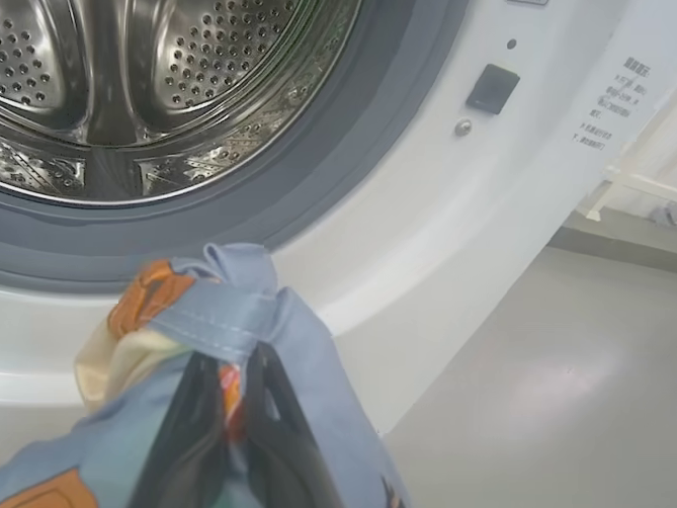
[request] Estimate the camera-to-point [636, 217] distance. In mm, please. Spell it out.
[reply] two thousand one millimetres
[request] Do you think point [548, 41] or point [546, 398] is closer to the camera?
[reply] point [548, 41]
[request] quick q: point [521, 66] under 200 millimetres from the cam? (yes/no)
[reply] no
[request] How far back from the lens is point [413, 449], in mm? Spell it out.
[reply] seven hundred thirteen millimetres
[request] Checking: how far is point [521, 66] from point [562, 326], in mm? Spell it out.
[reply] one thousand seventy-eight millimetres
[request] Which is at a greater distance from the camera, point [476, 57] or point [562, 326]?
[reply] point [562, 326]
